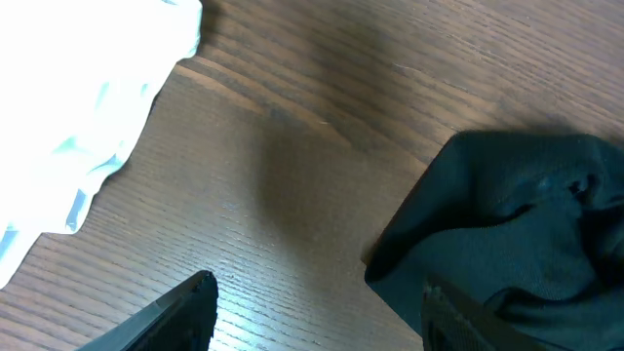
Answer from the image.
From the hand's current position, the dark fabric at (508, 222) is to the right.
Relative to the end effector, the cloth at (94, 52) falls on the left.
In the gripper frame, the vertical correction needed to align with the cloth at (94, 52) is 6 centimeters up.
From where the picture was taken, the dark fabric at (508, 222) is about 21 centimeters away.
